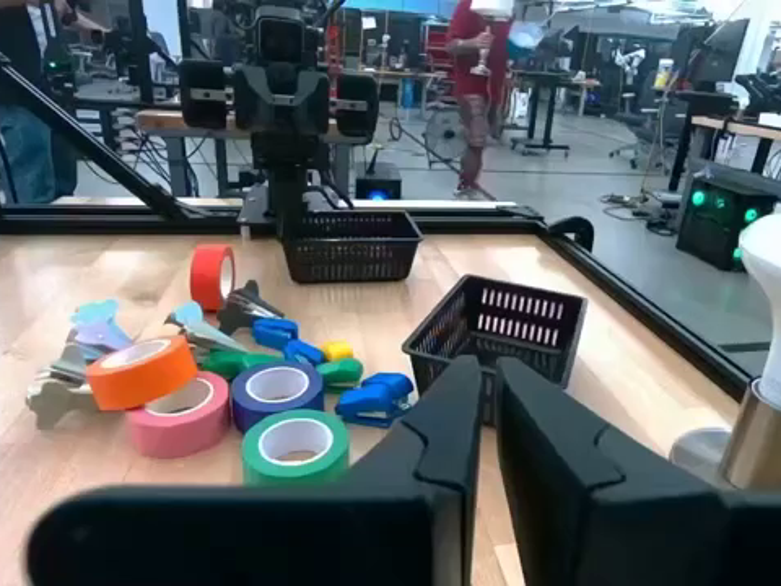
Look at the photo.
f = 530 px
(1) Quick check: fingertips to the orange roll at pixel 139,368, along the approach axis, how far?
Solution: approx. 18.7 cm
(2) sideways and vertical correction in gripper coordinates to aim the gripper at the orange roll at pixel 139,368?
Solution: left 19.6 cm; down 10.0 cm
